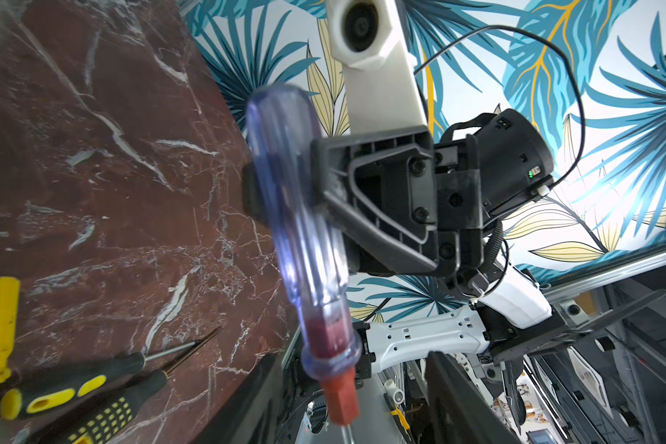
Check whether the end effector's approach axis comes within 1 inch of the screwdriver near (284,130).
1: No
2: Yes

1

